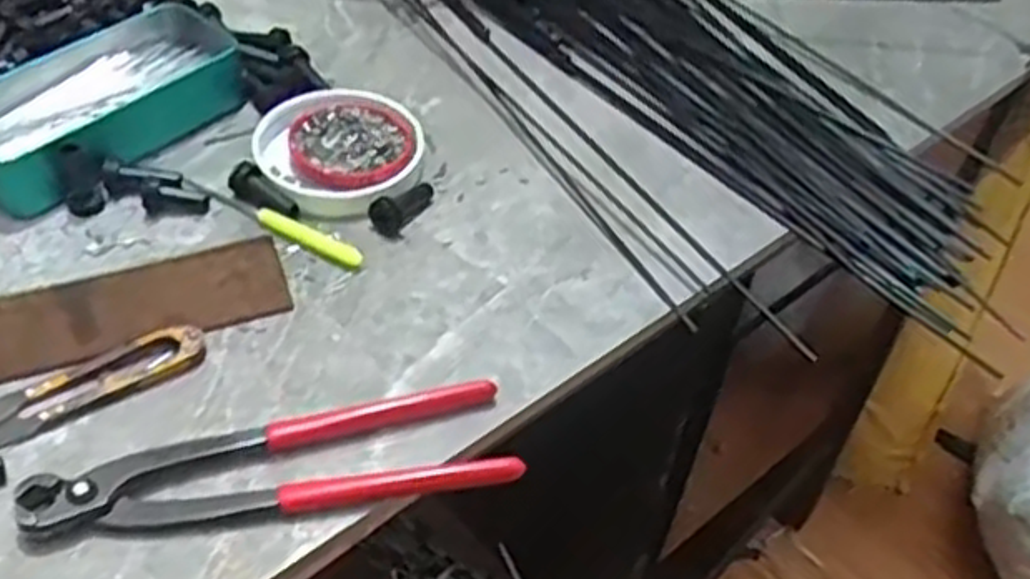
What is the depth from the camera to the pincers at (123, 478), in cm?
43.1
